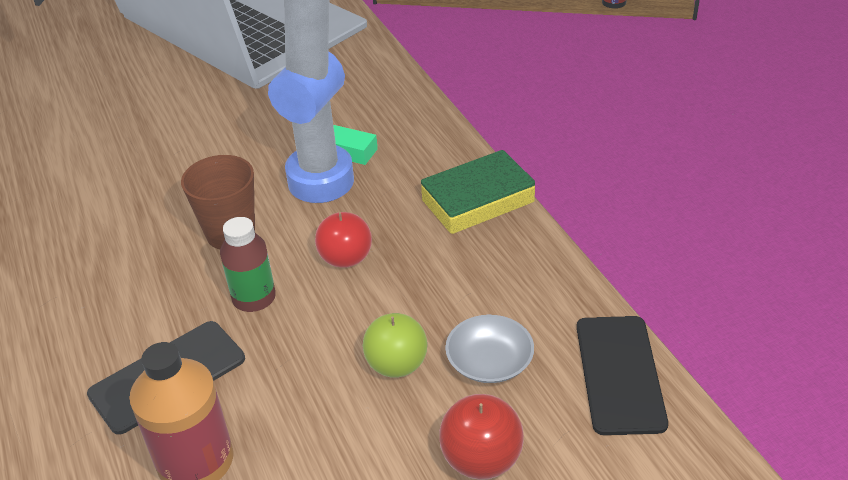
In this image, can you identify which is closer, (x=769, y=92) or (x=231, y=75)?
(x=231, y=75)

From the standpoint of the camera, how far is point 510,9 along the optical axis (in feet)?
8.940

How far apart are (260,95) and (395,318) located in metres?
0.516

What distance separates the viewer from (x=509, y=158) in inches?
45.39

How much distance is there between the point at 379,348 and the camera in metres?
0.921

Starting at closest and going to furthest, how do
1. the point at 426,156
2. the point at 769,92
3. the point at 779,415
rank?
1. the point at 426,156
2. the point at 779,415
3. the point at 769,92

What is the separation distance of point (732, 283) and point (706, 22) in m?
0.996

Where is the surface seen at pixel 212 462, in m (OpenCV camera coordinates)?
(-0.185, 0.194, 0.858)

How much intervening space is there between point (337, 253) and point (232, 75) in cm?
44.1

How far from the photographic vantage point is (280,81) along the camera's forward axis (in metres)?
1.056

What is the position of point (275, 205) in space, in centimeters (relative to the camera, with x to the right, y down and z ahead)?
(-17.5, -4.1, 115.7)

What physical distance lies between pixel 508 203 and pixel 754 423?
797 millimetres

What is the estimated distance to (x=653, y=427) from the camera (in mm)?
889

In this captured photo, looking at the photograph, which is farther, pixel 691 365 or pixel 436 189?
pixel 691 365

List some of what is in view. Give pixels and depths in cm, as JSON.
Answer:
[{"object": "cup", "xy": [218, 184], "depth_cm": 111.3}, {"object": "sponge", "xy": [477, 191], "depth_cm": 111.1}]

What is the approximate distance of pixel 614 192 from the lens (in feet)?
6.979

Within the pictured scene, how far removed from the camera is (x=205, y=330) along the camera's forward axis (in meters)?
1.002

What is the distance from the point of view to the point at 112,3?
1.540m
